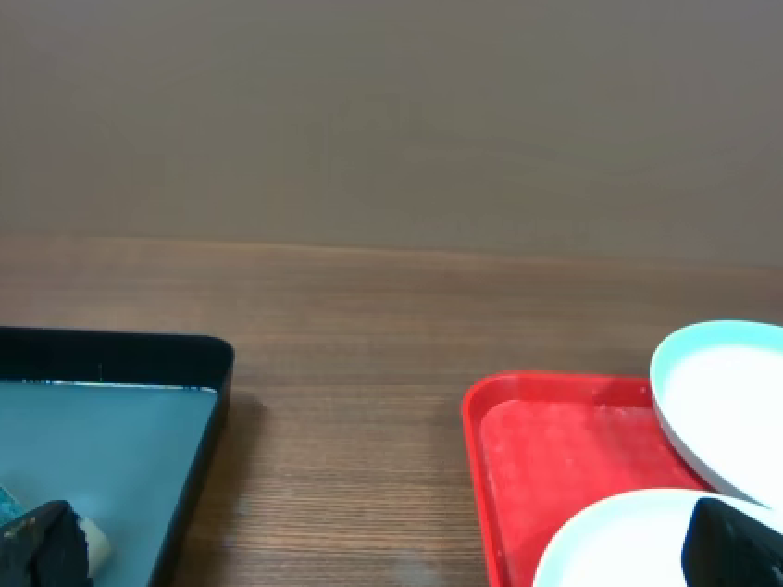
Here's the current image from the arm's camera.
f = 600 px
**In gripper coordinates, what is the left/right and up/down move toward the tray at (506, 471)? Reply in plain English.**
The in-plane displacement from the gripper axis to the tray at (506, 471) amounts to 2.7 inches to the right and 6.2 inches down.

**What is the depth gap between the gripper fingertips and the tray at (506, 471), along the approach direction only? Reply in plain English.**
The tray at (506, 471) lies ahead of the gripper tips, along the gripper axis, by 7.9 inches.

